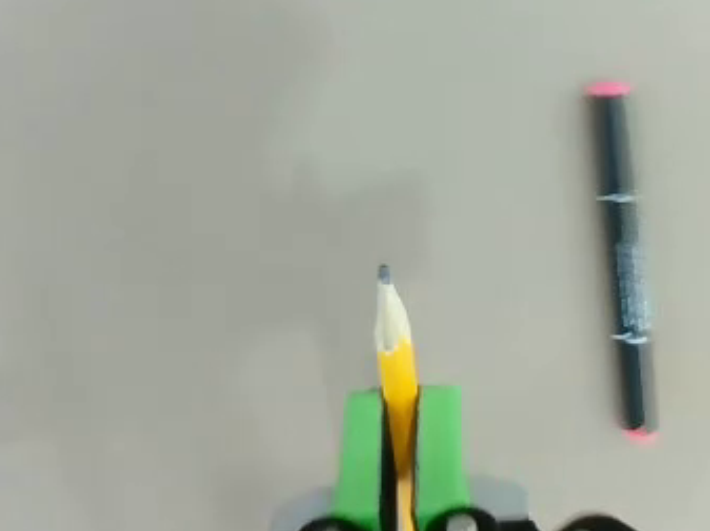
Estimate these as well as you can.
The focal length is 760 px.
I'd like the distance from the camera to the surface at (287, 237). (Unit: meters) 0.204 m from the camera.
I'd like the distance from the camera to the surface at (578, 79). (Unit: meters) 0.208 m from the camera.
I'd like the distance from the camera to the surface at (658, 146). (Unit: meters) 0.224 m from the camera.
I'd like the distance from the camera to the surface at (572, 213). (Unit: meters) 0.226 m from the camera.
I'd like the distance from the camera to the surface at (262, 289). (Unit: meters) 0.209 m from the camera.
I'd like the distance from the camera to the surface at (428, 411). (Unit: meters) 0.140 m from the camera.
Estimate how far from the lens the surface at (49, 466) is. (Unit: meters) Roughly 0.212 m.
